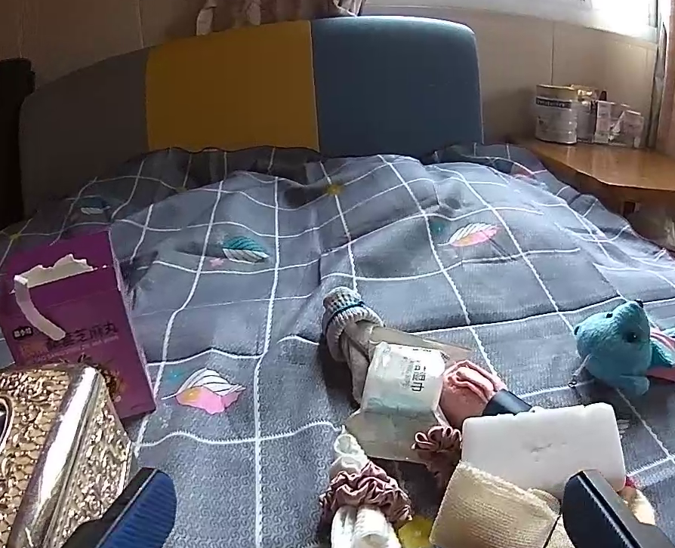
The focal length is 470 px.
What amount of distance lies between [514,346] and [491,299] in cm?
7.9

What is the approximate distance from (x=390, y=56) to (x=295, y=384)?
0.84 meters

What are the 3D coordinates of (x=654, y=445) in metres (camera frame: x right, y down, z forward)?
(0.252, 0.129, 0.286)

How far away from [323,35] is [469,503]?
1.00 metres

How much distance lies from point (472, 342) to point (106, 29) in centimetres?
127.6

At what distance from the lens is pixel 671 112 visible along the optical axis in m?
1.16

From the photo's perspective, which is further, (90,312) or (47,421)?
(90,312)

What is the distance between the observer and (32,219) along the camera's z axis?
2.524 ft

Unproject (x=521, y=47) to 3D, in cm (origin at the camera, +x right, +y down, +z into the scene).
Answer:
(54.1, -71.1, 122.4)

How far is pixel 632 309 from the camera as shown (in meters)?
0.34

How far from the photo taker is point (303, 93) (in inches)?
38.08

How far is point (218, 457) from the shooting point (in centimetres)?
32.2

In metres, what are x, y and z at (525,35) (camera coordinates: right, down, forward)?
(0.554, -0.755, 1.215)

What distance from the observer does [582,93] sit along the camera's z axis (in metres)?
1.21

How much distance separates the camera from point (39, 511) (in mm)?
162

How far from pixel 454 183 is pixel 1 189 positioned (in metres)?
1.14

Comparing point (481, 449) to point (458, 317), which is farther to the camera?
point (458, 317)

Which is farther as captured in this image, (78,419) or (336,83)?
(336,83)

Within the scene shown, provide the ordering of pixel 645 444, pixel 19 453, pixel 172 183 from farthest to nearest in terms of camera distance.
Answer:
pixel 172 183, pixel 645 444, pixel 19 453

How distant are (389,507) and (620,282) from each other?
43.6cm

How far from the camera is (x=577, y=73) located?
1.25 meters

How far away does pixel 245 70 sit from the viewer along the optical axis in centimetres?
95.4

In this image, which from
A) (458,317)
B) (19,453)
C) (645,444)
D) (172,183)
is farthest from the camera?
(172,183)
